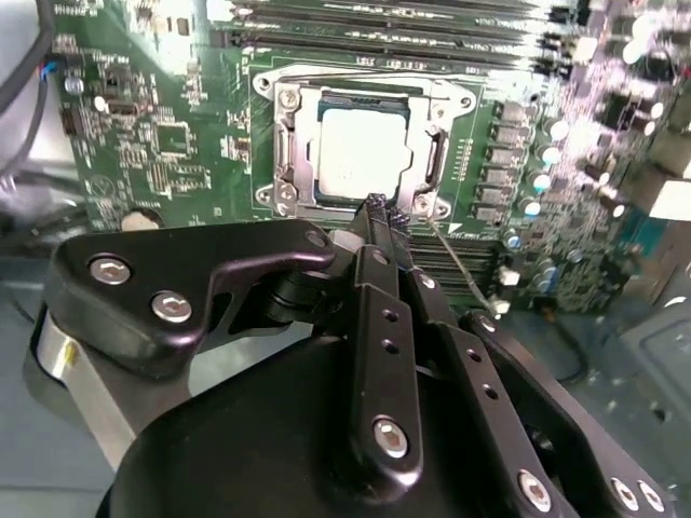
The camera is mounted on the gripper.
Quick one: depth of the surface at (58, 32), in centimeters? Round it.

around 19 centimeters

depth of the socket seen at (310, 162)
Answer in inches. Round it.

around 8 inches

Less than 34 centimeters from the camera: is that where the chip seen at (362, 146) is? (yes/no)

yes

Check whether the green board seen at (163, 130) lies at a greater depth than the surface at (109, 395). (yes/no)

yes

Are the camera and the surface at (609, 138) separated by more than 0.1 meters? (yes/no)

yes

